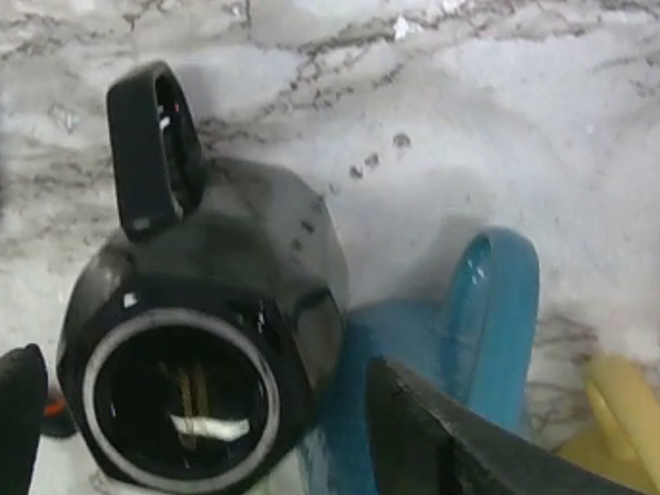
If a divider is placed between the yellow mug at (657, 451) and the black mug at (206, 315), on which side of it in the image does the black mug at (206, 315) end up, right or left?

left

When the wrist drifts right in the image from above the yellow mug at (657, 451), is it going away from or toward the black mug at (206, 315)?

away from

